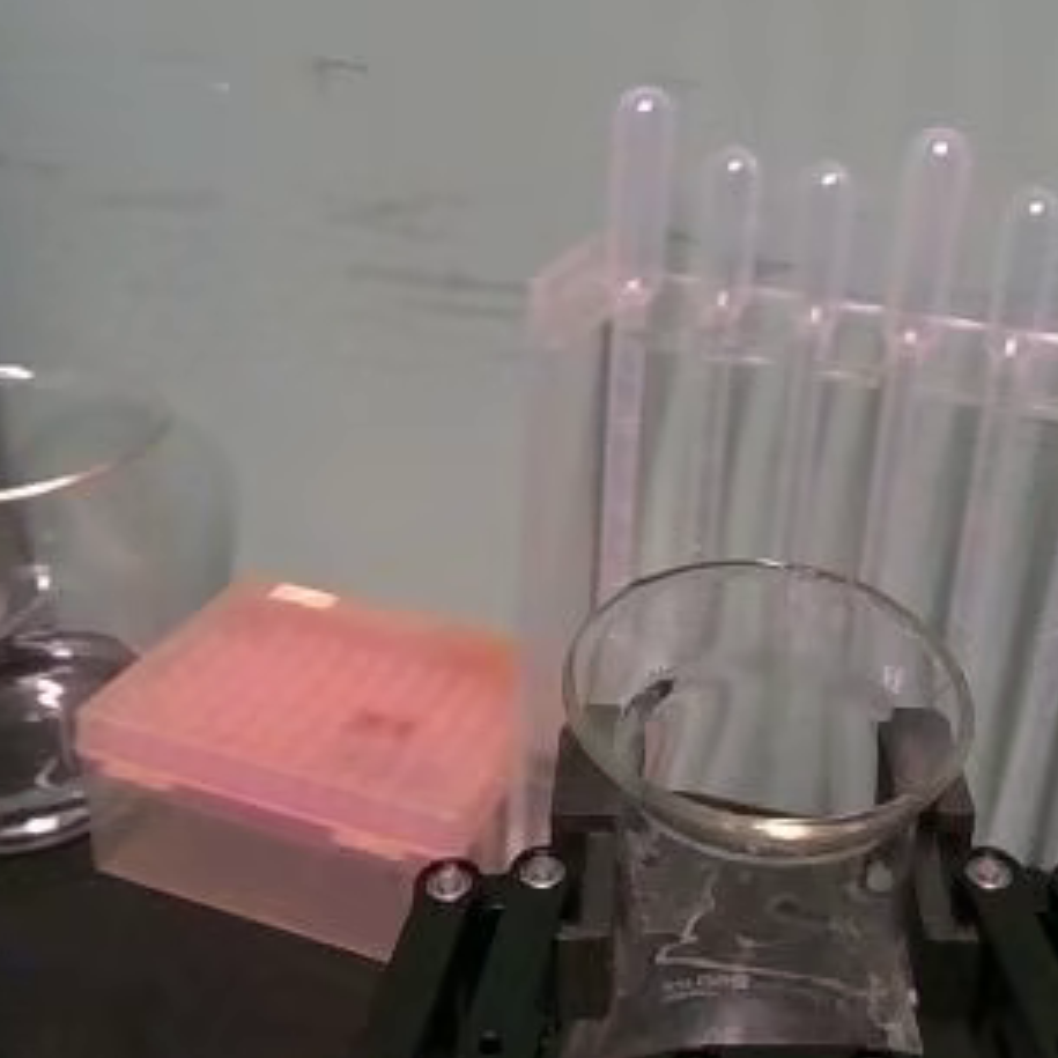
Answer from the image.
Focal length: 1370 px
The breadth of the pink box is about 119 millimetres.
